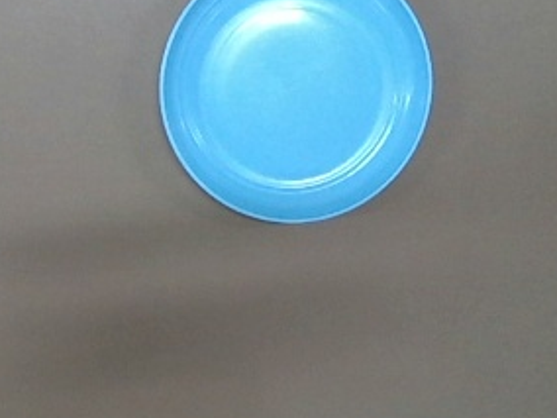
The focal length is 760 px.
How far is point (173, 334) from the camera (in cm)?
60.0
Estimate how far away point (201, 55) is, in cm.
55.7
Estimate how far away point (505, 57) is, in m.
0.57
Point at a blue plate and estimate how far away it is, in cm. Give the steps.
Location: (295, 87)
Endpoints: (161, 86), (430, 86)
Apparent size = 430 - 161 = 269 px
True size ≈ 19.6 cm
Depth = focal length × true size / apparent size = 760 × 19.6 / 269 = 55.4 cm
